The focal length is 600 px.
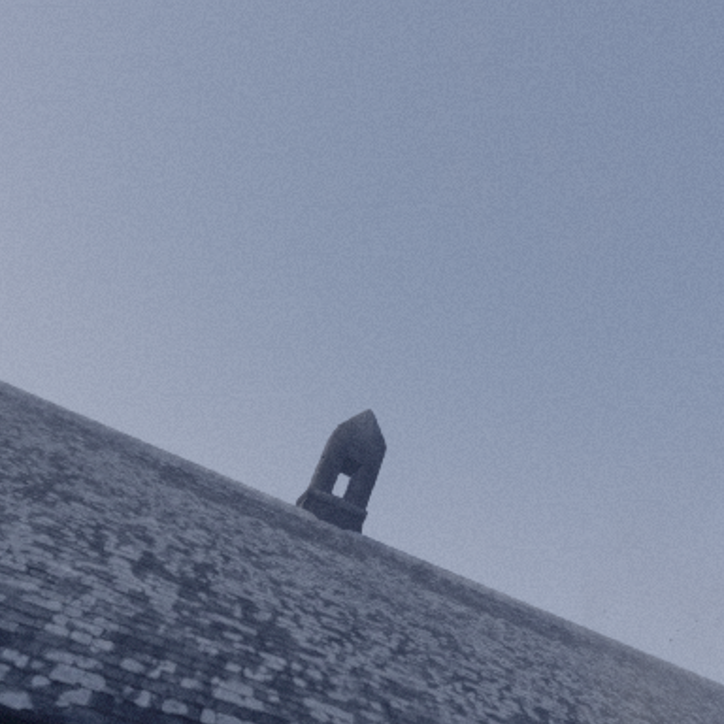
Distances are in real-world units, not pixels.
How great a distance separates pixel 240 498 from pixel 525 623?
8.99 metres

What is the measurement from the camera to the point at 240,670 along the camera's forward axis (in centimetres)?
968

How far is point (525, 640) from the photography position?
50.8ft

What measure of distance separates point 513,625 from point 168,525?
32.2ft

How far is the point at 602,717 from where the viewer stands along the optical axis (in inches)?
516

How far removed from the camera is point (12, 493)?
38.9ft

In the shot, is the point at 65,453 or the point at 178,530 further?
the point at 65,453

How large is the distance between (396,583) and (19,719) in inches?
385

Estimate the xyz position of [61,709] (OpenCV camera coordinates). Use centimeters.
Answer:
(-383, 454, 771)

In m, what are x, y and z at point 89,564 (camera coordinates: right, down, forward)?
(-4.66, 3.64, 10.73)

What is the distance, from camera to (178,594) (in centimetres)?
1097

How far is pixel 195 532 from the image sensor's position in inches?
529

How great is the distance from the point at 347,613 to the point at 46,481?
22.1 feet

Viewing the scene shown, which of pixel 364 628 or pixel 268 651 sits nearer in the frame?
pixel 268 651

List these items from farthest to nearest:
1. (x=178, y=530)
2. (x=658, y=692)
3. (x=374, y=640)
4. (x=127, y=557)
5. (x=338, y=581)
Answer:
(x=658, y=692) → (x=338, y=581) → (x=178, y=530) → (x=374, y=640) → (x=127, y=557)

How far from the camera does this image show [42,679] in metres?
8.08

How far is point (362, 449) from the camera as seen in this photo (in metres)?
18.3

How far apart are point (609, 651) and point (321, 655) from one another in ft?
36.5

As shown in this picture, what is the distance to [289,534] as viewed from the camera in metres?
15.5

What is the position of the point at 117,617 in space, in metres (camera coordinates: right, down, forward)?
(-3.87, 4.19, 9.73)

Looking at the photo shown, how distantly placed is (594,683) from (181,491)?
12.0m

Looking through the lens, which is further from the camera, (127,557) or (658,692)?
(658,692)

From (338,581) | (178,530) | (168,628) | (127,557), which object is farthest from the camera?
(338,581)
